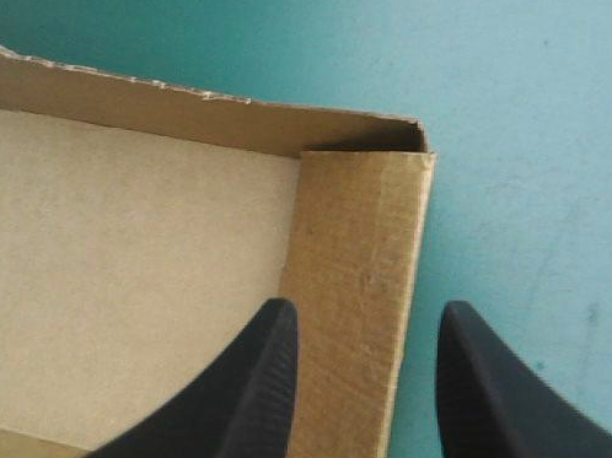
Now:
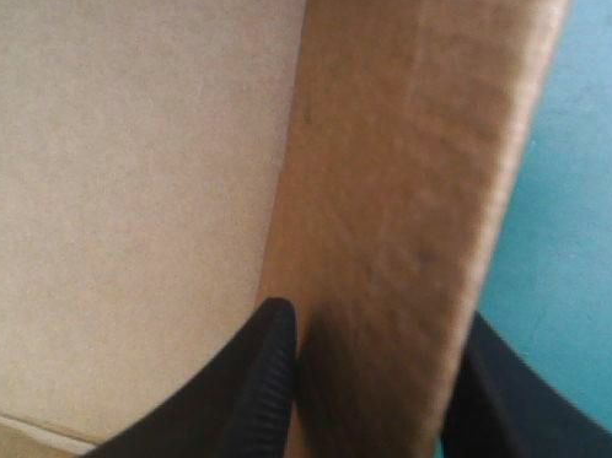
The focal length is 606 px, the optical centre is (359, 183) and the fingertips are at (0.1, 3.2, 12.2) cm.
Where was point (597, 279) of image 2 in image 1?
[504, 330]
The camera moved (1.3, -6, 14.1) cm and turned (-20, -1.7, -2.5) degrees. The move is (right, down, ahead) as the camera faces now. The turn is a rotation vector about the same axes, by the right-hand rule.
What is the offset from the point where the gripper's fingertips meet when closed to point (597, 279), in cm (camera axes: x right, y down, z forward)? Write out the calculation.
Same point in image 1: (504, 330)
Lens distortion: small
Without the rotation = (504, 330) rotated by (20, 1.7, 2.5) degrees = (518, 122)
Disparity in y = 122 - 279 = -157 px
Pixels from centre = 122 - 183 = -61 px
Depth = (focal length × move down - pixels from centre × move ahead) / disparity = (606 × (-6) - (-61) × 14.1) / (-157) = (-3636 - (-860.1)) / (-157) = -2775.9 / (-157) = 17.7 cm
Right of the camera = (x - centre x) × depth / focal length = (597 - 359) × 17.7 / 606 = 7.0 cm
Down from the camera = (y - centre y) × depth / focal length = (279 - 183) × 17.7 / 606 = 2.8 cm
From the fingertips = (right, down, depth) - fingertips = (7.0, 2.8, 17.7) - (0.1, 3.2, 12.2) = (6.9, -0.4, 5.5) cm
Would the fingertips close on that exact spot? no
